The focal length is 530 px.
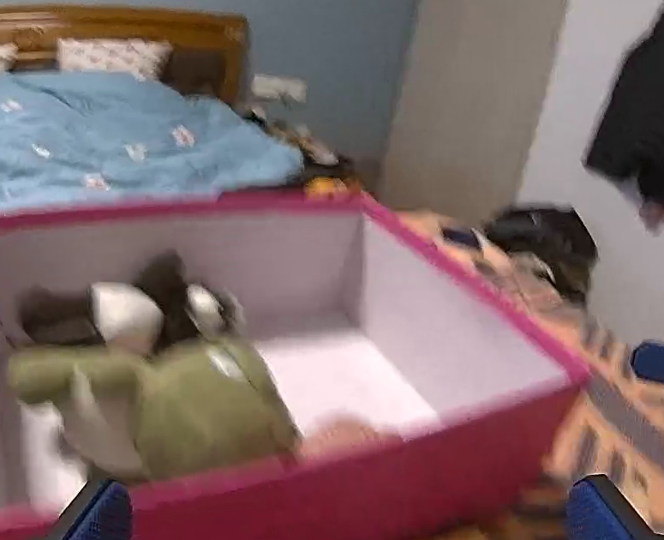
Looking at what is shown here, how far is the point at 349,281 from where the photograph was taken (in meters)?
0.451

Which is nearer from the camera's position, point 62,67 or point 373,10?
point 62,67

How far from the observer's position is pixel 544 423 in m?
0.248

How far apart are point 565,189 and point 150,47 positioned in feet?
5.302

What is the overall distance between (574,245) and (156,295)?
1.580m

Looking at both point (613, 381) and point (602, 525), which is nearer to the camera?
point (602, 525)

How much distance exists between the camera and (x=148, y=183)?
1.143 m

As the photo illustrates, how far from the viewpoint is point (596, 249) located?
1.632 metres

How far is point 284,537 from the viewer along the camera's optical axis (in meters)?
0.177

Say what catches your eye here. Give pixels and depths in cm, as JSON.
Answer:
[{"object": "pink box", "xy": [260, 523], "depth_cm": 16.5}, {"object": "green plush", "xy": [194, 402], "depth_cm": 18.9}, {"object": "blue duvet", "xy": [3, 153], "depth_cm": 100.4}]

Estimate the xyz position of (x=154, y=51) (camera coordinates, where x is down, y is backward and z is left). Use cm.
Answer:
(-84.3, -180.7, 67.0)

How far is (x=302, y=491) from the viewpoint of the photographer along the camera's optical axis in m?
0.168

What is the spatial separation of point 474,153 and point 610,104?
694 millimetres

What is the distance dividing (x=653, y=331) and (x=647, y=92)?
0.763m

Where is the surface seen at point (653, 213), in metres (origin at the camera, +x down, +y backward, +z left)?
(-0.207, -1.450, -1.013)

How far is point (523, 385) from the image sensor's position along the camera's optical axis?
0.294 meters

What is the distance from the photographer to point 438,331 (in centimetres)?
36.2

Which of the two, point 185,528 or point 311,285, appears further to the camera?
point 311,285
